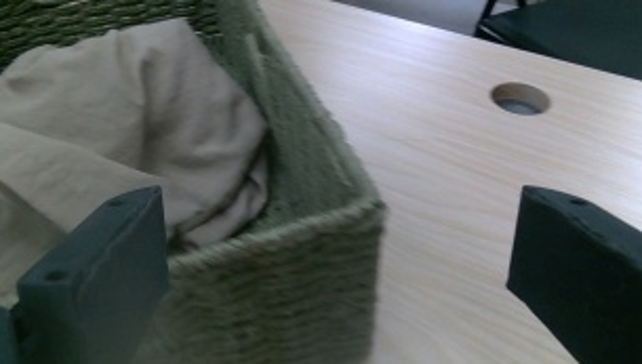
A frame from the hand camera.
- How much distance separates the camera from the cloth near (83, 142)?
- 9.5 inches
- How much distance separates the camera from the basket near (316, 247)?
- 6.6 inches
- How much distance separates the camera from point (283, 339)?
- 7.8 inches
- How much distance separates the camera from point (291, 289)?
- 7.0 inches
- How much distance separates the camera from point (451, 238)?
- 11.7 inches
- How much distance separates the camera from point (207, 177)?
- 11.4 inches
